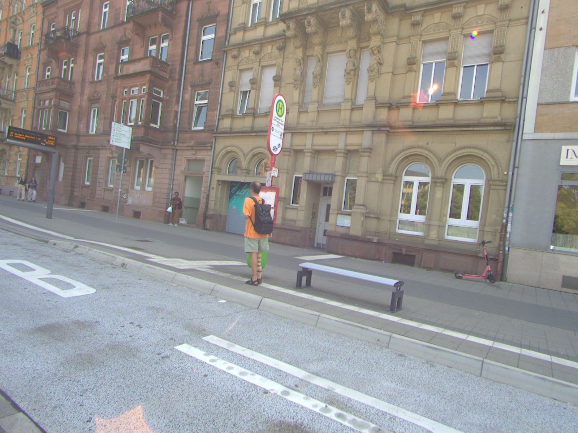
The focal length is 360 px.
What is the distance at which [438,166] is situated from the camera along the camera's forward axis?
12131 millimetres

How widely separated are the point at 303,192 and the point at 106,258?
8647 millimetres

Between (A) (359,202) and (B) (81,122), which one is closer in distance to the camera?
(A) (359,202)

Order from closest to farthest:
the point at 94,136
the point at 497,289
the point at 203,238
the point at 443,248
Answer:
the point at 497,289 < the point at 443,248 < the point at 203,238 < the point at 94,136

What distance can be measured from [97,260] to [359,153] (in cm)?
985

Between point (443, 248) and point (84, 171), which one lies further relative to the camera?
point (84, 171)

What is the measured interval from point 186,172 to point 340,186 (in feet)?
31.4

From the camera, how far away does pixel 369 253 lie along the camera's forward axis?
42.5 ft

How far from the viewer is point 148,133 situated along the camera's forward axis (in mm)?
20119

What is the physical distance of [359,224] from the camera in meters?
13.2

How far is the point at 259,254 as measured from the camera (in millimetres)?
6230

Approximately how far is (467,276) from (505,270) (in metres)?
1.47

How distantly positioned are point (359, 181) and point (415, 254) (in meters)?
3.30

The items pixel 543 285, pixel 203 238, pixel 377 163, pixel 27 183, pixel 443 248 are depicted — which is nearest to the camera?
pixel 543 285

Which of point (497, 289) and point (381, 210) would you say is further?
point (381, 210)

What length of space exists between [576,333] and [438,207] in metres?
6.93

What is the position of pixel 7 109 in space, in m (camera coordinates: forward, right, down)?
(34.78, -25.75, -9.45)

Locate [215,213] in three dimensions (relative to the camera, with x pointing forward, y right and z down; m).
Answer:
(18.49, -3.73, -0.15)

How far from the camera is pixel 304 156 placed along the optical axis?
15.6 meters

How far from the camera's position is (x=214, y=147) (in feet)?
61.0

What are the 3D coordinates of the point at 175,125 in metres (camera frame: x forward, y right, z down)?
(20.30, -6.23, -4.83)

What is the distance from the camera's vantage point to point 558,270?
993cm

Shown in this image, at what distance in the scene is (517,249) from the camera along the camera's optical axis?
10.6m
